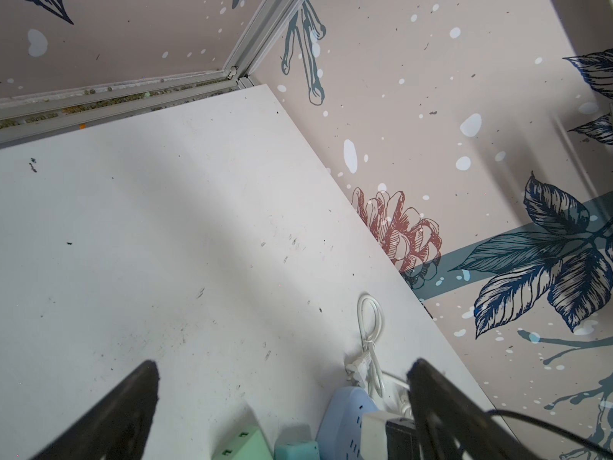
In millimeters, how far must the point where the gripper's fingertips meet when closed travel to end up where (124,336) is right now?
172

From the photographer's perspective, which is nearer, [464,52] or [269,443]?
[269,443]

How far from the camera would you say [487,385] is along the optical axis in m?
0.72

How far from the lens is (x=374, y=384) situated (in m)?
0.39

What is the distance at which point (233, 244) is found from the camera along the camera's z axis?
305 millimetres

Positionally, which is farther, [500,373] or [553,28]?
[500,373]

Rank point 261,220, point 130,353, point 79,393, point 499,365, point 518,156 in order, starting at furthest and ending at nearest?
point 499,365, point 518,156, point 261,220, point 130,353, point 79,393

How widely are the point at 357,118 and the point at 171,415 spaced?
0.50m

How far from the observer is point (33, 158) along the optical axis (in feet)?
0.62

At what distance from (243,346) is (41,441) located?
15.4 cm

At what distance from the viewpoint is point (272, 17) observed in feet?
1.44

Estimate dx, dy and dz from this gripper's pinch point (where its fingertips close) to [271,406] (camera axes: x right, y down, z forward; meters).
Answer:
(-0.027, 0.119, 0.170)

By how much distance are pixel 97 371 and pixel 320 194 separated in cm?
39.3

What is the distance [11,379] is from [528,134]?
64.8cm

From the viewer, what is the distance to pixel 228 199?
0.33 meters

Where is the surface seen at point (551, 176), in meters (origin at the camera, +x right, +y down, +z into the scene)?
(0.394, -0.082, 0.459)

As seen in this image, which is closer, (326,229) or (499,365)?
(326,229)

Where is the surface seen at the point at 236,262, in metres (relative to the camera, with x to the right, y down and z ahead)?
(-0.083, 0.035, 0.299)

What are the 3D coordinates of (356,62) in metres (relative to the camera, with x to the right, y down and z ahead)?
(0.085, -0.275, 0.458)

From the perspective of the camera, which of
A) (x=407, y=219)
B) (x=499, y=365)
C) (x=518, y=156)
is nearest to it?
(x=518, y=156)

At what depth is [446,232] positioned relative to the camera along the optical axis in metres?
0.56

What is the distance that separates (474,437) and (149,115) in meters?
0.36

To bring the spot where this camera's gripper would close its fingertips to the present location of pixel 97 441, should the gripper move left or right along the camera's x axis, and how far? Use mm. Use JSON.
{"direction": "left", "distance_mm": 43}

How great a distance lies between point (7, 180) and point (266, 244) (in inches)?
9.78

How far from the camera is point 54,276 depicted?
17.6 centimetres

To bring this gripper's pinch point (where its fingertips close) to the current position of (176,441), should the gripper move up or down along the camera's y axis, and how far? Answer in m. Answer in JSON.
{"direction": "down", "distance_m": 0.106}

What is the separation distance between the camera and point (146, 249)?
23.0 cm
